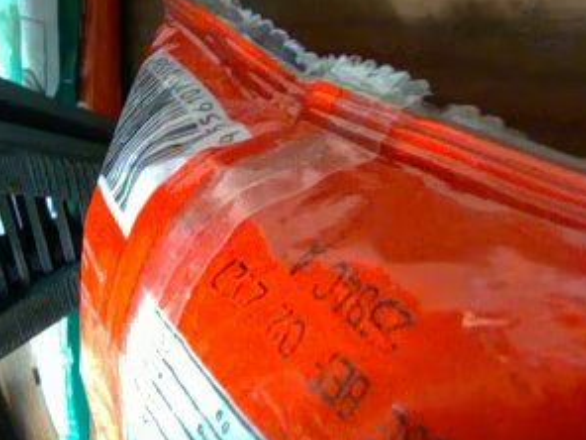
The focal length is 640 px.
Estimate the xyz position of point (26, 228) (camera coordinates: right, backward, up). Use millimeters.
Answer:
(-53, -124, -2)

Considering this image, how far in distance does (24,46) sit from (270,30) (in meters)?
0.114

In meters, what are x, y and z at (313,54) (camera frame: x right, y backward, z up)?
(0.003, -0.103, 0.026)

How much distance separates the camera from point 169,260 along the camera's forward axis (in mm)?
86

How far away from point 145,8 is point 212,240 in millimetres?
103

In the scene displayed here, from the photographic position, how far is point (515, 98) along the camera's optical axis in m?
0.078

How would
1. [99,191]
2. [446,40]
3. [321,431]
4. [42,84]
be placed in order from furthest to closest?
1. [42,84]
2. [99,191]
3. [446,40]
4. [321,431]

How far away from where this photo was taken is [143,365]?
0.083 meters

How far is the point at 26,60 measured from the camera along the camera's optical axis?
0.193 metres

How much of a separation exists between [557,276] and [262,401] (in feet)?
0.103

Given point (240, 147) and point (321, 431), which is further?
point (240, 147)

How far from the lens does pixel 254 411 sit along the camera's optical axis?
67mm

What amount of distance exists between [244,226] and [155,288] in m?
0.016

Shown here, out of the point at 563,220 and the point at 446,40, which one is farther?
the point at 446,40

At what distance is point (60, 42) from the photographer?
17.7 centimetres

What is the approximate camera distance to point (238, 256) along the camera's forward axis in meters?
0.078

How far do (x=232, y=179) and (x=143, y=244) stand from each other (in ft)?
0.055

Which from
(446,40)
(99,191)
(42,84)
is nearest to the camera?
(446,40)

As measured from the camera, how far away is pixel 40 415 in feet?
1.161

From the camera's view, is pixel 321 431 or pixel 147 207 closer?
pixel 321 431

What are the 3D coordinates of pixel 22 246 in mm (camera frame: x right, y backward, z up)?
(-54, -123, -5)

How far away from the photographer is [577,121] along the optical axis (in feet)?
0.237

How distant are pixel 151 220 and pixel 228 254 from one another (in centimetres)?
2.0
